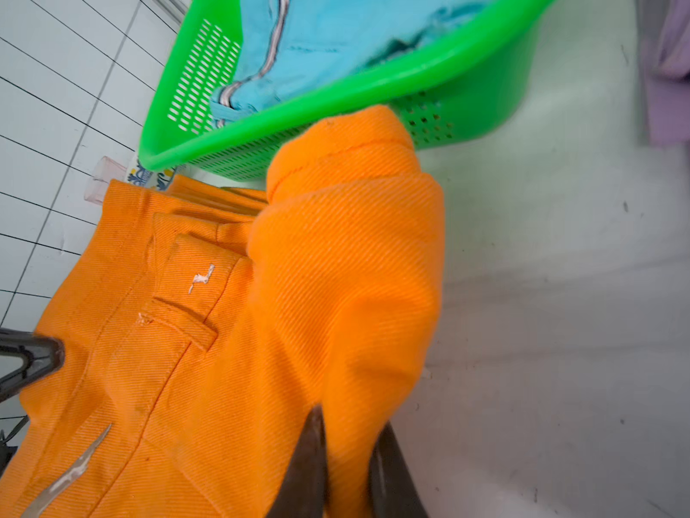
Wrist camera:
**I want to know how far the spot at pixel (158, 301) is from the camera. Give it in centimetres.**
It's roughly 24.2 cm from the lens.

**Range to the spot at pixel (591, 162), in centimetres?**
Approximately 15.1 cm.

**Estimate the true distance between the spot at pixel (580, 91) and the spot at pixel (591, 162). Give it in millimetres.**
Somewhere around 45 mm.

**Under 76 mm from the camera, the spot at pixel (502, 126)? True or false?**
false

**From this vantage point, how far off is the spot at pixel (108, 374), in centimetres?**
The depth is 23.2 cm.

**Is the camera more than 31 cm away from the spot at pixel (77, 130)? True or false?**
true

